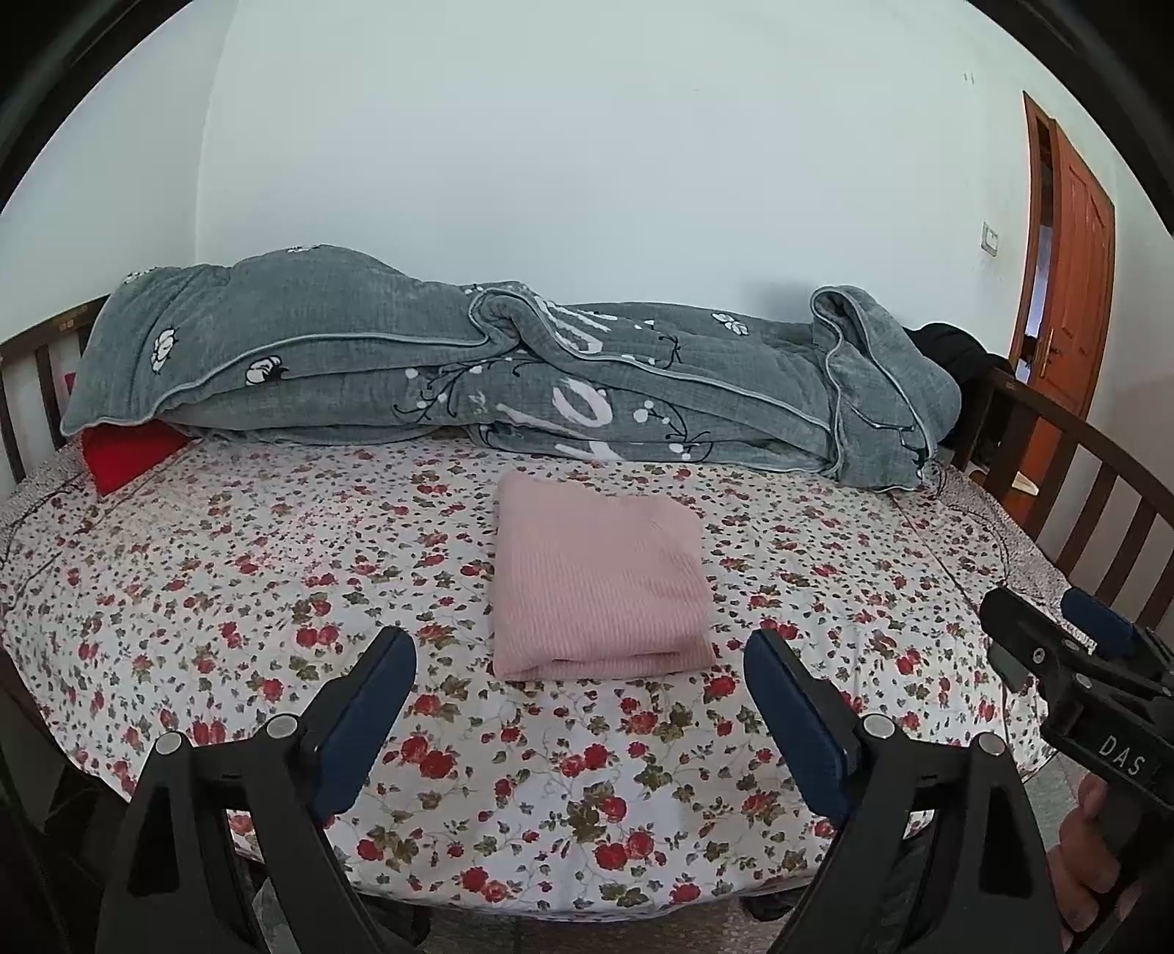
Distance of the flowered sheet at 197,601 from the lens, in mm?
335 millimeters
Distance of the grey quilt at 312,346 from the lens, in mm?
553 millimeters
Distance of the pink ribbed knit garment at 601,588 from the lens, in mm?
356 millimeters
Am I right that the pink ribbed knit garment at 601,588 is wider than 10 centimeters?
Yes
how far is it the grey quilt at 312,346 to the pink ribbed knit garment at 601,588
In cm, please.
55.1 centimeters
